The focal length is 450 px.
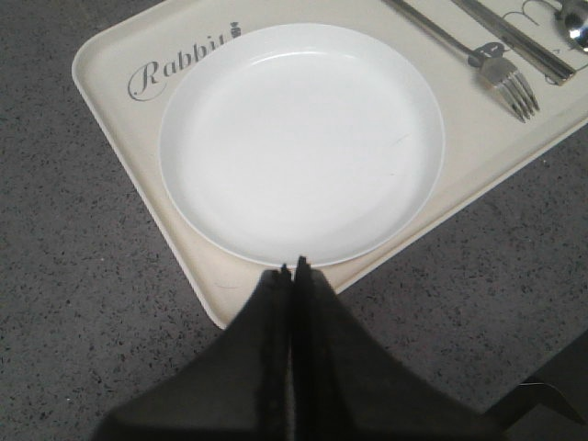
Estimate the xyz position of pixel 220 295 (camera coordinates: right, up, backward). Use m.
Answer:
(-0.044, -0.056, -0.267)

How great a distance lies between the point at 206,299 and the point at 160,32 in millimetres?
222

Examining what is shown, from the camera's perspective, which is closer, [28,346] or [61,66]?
[28,346]

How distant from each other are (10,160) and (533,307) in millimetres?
351

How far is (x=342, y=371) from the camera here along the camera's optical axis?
0.235 ft

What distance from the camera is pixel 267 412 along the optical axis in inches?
2.40

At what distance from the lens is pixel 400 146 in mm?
302

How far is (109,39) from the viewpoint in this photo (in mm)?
350

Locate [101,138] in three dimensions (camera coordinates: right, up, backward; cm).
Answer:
(-13.8, 4.4, -32.3)

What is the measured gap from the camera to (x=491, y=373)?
242 millimetres

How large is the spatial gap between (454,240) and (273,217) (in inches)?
4.40

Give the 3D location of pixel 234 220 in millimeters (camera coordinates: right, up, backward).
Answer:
(-38, -13, -287)

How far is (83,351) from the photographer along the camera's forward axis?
260 mm

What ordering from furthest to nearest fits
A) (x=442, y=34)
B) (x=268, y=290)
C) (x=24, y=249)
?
(x=442, y=34) → (x=24, y=249) → (x=268, y=290)

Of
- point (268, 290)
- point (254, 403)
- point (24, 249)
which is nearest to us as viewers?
point (254, 403)

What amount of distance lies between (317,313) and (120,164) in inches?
10.14

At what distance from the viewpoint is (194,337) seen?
10.22 inches

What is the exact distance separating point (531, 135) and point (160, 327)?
26.4 centimetres

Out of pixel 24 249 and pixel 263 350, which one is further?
pixel 24 249

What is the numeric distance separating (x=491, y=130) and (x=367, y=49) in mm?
103

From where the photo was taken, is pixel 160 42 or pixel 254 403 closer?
pixel 254 403

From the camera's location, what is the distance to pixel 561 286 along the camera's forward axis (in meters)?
0.259

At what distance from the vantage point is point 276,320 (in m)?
0.091
